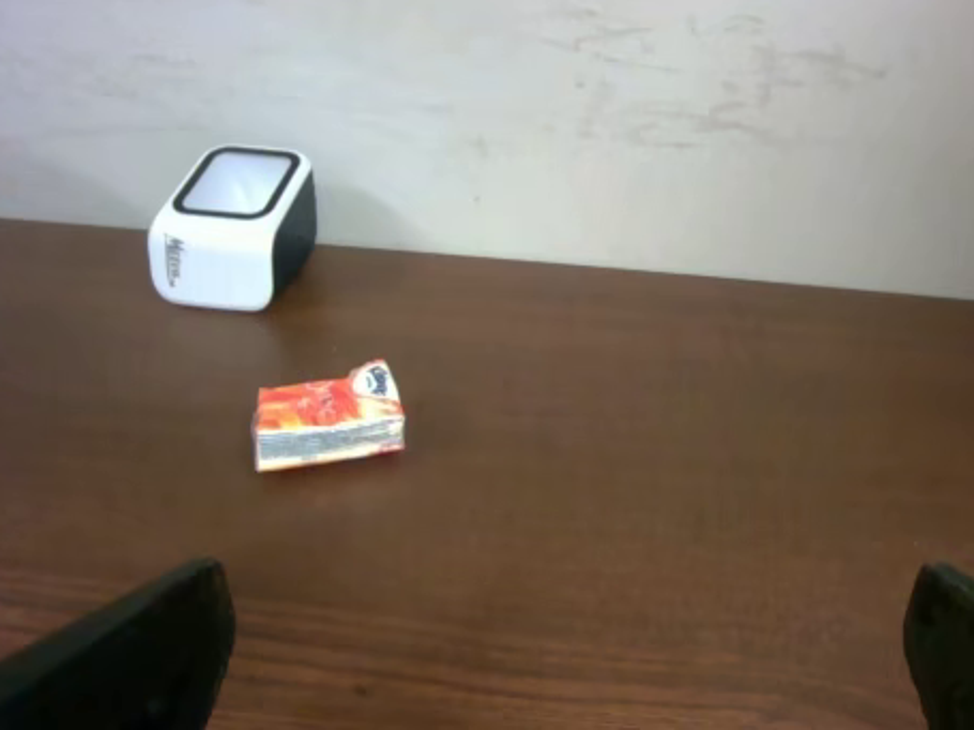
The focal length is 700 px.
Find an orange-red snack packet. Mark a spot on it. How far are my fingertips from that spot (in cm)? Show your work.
Where the fingertips would meet: pixel (564, 597), depth ≈ 9.5 cm
Orange-red snack packet: pixel (326, 420), depth ≈ 35.4 cm
Ahead = object depth - fingertip depth = 35.4 - 9.5 = 25.9 cm
Right of the fingertips ≈ -12.2 cm
Down from the fingertips ≈ 0.5 cm
Total distance = sqrt(ahead^2 + right^2 + down^2) = sqrt(25.9^2 + (-12.2)^2 + 0.5^2) = 28.6 cm
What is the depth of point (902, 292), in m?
0.64
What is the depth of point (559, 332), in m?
0.52
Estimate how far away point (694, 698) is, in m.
0.27
